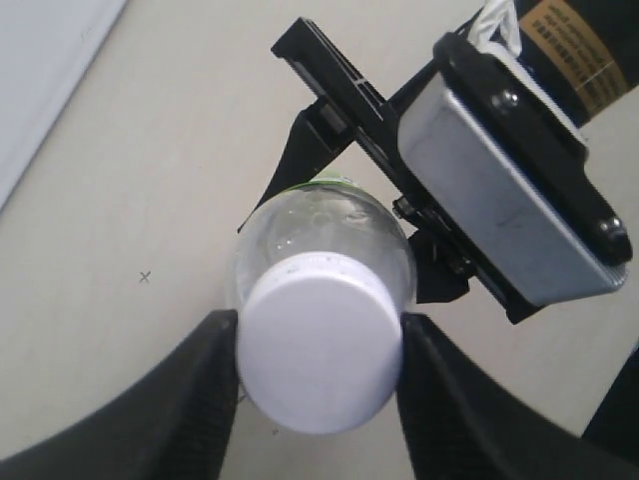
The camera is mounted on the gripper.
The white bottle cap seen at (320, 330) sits 0.019 meters from the gripper's fingertips.
